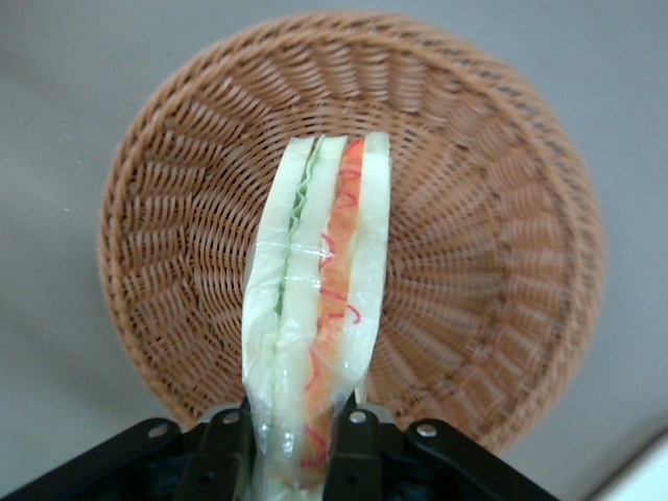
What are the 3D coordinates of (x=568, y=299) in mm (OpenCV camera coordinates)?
(127, 24, 221)

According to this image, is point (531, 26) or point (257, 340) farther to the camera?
point (531, 26)

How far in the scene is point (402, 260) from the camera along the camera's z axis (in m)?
0.269

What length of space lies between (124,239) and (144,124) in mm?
72

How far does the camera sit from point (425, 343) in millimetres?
285

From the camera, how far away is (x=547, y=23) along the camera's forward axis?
0.235m

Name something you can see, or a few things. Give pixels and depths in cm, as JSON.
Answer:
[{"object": "basket", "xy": [501, 262], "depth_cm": 26.0}, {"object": "sandwich", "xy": [318, 313], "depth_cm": 13.8}]

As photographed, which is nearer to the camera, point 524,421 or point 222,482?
point 222,482

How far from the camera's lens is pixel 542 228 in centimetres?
22.7

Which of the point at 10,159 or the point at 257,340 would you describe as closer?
the point at 257,340

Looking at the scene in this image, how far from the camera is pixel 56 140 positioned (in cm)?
28.8

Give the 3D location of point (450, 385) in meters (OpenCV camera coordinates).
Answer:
(0.079, 0.091, 0.282)

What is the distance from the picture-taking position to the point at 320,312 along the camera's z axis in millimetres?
138

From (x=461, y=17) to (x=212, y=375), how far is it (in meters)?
0.286

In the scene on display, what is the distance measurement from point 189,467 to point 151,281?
20.6cm

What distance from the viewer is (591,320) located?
0.218 meters

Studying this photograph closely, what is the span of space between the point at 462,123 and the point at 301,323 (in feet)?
0.510

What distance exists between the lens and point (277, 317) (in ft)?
0.450
